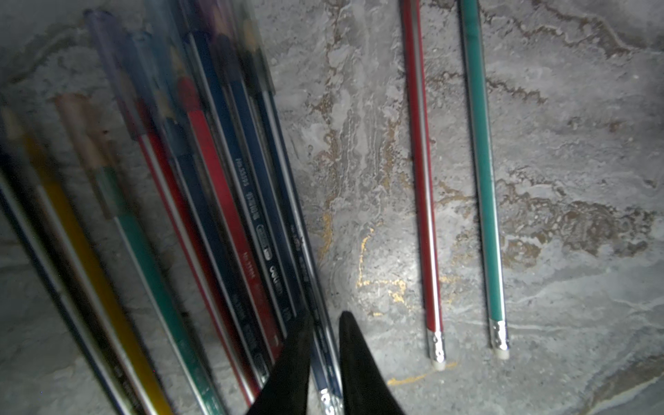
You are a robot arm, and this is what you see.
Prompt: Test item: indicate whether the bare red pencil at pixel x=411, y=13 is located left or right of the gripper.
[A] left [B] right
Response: B

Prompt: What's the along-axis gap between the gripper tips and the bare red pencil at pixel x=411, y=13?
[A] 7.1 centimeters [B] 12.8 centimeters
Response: A

